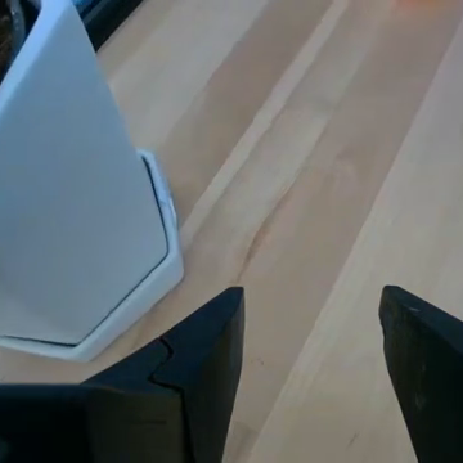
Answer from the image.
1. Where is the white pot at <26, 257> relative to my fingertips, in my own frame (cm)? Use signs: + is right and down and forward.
(-8.6, -0.6, 1.8)
